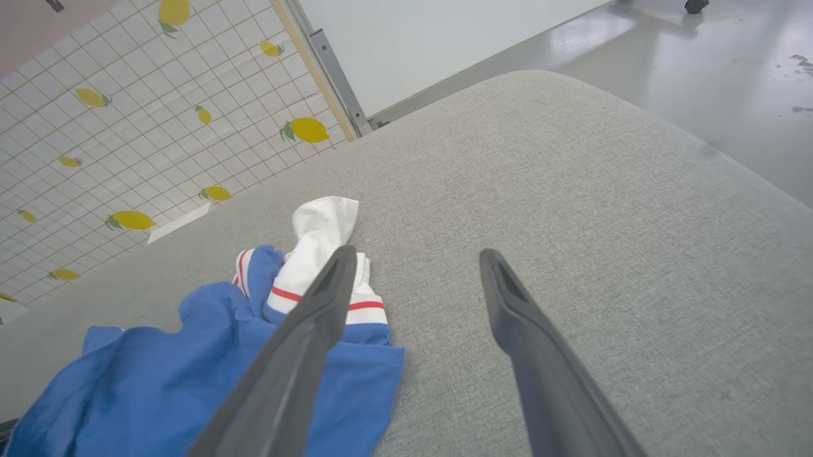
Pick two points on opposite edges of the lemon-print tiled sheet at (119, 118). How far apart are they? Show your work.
Physical size ≈ 49.9 cm
Endpoints: (73, 32), (172, 219)
Apparent size = √((172 − 73)² + (219 − 32)²) = 212 px
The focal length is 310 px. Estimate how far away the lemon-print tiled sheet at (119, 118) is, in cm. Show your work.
Depth = focal length × physical size / apparent size = 310 × 49.9 / 212 = 73.0 cm
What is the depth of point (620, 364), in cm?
17.0
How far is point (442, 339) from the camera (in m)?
0.201
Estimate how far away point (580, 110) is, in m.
0.319
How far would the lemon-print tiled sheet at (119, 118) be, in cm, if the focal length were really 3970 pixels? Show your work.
Depth = focal length × physical size / apparent size = 3970 × 49.9 / 212 = 934.4 cm
